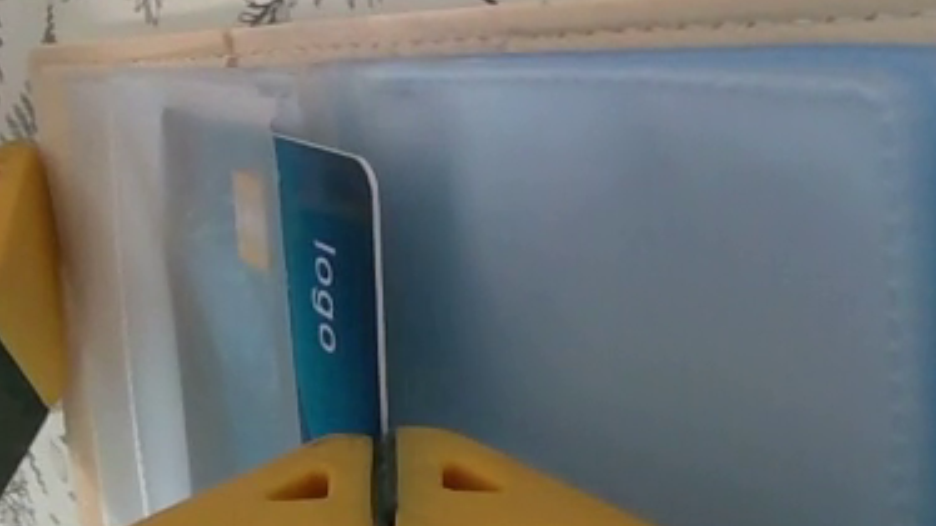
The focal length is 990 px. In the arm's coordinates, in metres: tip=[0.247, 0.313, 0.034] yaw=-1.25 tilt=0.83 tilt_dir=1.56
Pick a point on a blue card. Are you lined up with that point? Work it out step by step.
Blue card: pixel (329, 304)
Spot straight below the gripper: (482, 432)
Offset right in the picture ~ -0.019 m
Offset up in the picture ~ 0.010 m
Picture right, in the arm's axes = (cos(yaw), sin(yaw)) = (cos(-1.25), sin(-1.25)) = (0.315, -0.949)
Picture up, in the arm's axes = (-sin(yaw), cos(yaw)) = (0.949, 0.315)
Move = offset right * picture right + offset up * picture up = -0.019 * (0.315, -0.949) + 0.010 * (0.949, 0.315) = (0.004, 0.021) m
Goal = tip + move = (0.247, 0.313) + (0.004, 0.021) = (0.251, 0.334) m
Length of the move = sqrt(0.004**2 + 0.021**2) = 0.021 m
Lined up (within 0.02 m)? 0.021 >= 0.02, so no
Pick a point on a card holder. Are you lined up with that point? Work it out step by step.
Card holder: pixel (704, 279)
Spot straight below the gripper: (482, 432)
Offset right in the picture ~ 0.023 m
Offset up in the picture ~ 0.023 m
Picture right, in the arm's axes = (cos(yaw), sin(yaw)) = (cos(-1.25), sin(-1.25)) = (0.315, -0.949)
Picture up, in the arm's axes = (-sin(yaw), cos(yaw)) = (0.949, 0.315)
Move = offset right * picture right + offset up * picture up = 0.023 * (0.315, -0.949) + 0.023 * (0.949, 0.315) = (0.029, -0.015) m
Goal = tip + move = (0.247, 0.313) + (0.029, -0.015) = (0.276, 0.298) m
Length of the move = sqrt(0.029**2 + (-0.015)**2) = 0.033 m
Lined up (within 0.02 m)? 0.033 >= 0.02, so no
